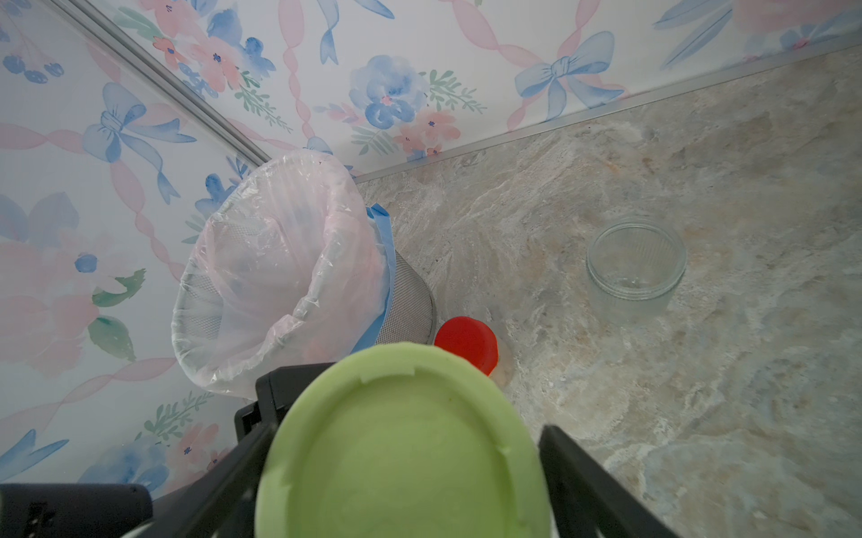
How far is the red lid located at (465, 337) laterally from where the fingertips are in inches? A rough figure will do.
=> 2 inches to the right
How far should the end effector advance along its axis to be level with the red lid located at (465, 337) in inches? A rough figure will do.
=> 8 inches
